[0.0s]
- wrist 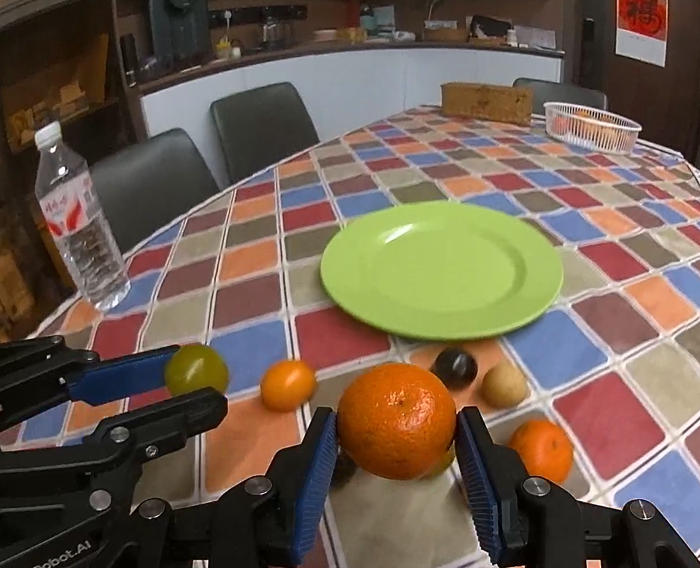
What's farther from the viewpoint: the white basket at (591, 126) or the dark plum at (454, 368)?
the white basket
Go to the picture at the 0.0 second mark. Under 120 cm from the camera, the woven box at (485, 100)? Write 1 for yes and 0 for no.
1
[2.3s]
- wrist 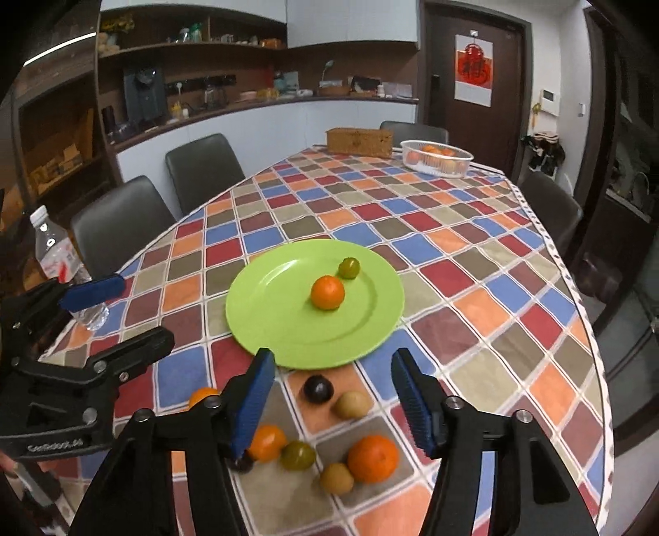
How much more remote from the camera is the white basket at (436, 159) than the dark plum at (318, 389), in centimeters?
47.4 cm
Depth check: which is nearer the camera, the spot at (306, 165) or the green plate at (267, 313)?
the green plate at (267, 313)
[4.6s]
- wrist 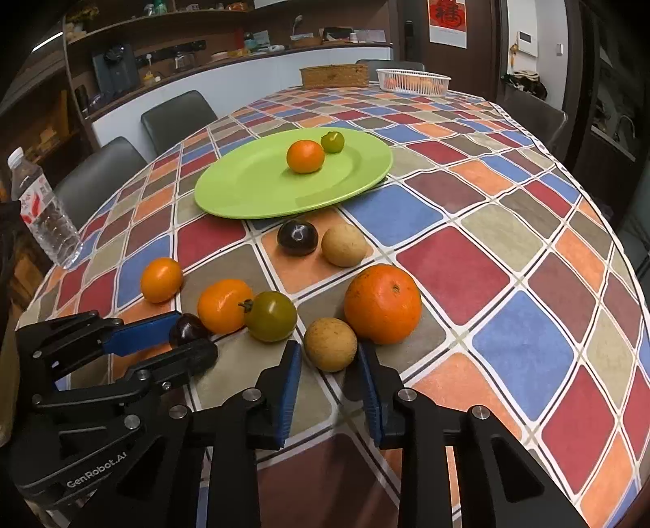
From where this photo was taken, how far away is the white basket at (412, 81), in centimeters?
58.0 cm
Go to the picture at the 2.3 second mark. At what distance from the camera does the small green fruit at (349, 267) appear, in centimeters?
33.0 cm
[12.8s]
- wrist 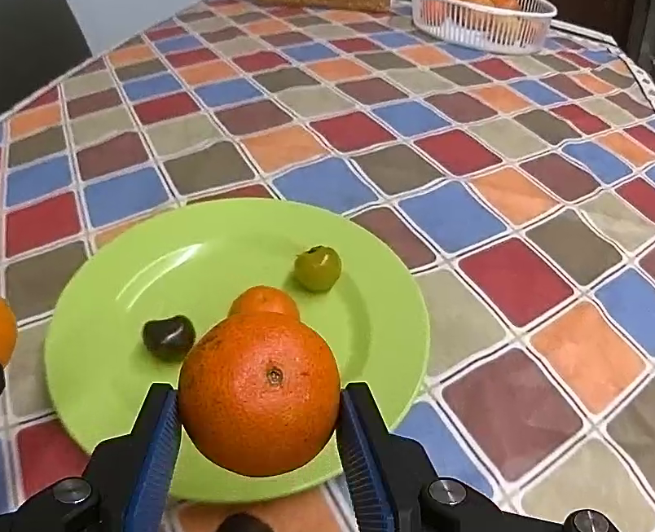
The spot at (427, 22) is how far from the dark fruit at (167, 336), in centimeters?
71.9 cm
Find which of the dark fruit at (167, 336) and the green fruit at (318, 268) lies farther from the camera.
the green fruit
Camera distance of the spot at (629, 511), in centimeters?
21.3 cm
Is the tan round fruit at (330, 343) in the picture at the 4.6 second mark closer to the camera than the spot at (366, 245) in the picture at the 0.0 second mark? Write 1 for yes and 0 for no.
1
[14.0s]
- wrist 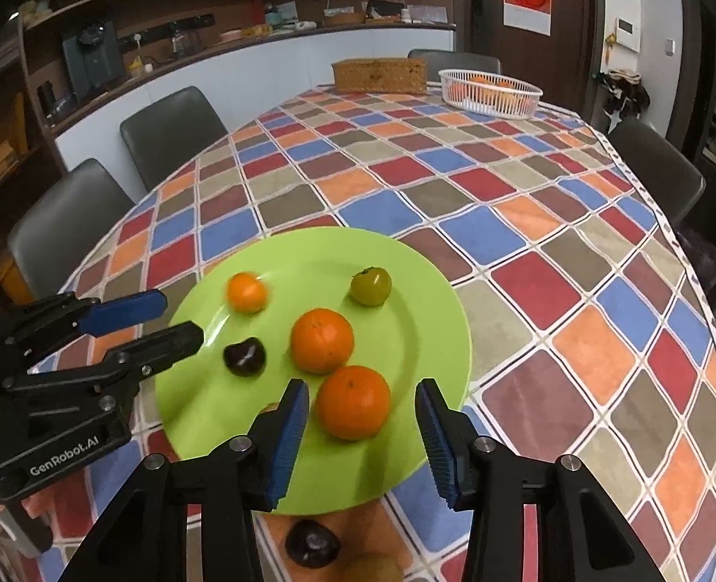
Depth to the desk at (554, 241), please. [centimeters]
26.2 cm
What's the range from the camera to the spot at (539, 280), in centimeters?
23.1 cm
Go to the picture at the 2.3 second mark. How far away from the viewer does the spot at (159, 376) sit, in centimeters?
23.4 cm
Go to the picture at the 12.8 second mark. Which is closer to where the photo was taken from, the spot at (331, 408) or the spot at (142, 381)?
the spot at (331, 408)
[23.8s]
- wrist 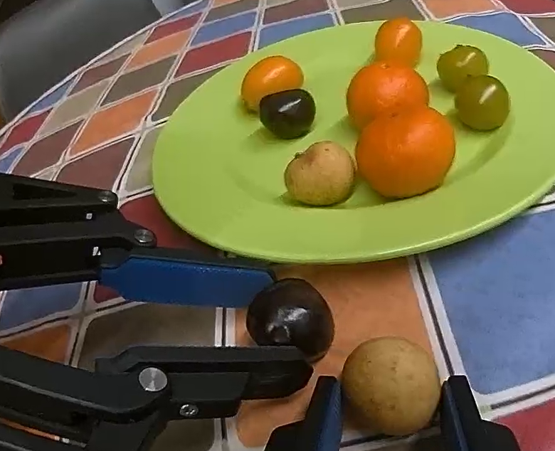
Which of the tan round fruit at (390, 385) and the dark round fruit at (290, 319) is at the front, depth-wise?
the tan round fruit
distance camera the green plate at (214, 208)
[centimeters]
18.5 cm
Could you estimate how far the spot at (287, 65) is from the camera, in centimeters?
24.2 cm
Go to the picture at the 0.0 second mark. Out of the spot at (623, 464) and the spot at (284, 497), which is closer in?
the spot at (284, 497)
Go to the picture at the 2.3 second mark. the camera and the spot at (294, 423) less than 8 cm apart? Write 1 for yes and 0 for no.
0
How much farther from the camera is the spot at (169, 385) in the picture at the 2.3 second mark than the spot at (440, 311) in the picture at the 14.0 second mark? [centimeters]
3.0 cm
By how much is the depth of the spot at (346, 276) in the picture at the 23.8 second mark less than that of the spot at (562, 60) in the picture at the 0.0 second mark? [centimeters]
130.9 cm
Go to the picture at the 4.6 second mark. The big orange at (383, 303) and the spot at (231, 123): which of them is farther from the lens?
the spot at (231, 123)
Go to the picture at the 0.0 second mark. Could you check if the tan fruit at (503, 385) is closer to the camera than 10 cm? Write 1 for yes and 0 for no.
0
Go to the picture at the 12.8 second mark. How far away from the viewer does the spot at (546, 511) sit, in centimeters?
21.8 cm
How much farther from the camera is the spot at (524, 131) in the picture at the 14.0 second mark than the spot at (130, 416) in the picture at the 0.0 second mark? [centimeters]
38.5 cm
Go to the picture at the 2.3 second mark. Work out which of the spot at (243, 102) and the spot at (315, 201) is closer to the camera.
the spot at (315, 201)
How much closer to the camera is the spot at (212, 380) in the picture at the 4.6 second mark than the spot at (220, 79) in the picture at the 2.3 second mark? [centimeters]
114.1 cm
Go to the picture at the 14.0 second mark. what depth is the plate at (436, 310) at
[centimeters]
19.9 cm
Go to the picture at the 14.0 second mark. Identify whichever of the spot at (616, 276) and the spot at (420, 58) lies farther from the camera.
the spot at (420, 58)
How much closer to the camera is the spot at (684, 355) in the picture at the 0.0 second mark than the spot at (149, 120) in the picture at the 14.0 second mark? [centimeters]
50.1 cm
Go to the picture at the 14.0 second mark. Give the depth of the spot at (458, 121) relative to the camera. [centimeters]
50.8 cm
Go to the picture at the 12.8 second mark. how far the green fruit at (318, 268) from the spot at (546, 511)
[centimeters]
19.1 cm
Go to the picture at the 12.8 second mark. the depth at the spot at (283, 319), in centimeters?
12.2 cm
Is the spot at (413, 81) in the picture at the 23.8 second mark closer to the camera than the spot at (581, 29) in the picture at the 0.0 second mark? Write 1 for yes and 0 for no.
1
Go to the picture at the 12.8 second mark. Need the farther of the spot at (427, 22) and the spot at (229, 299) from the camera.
the spot at (427, 22)
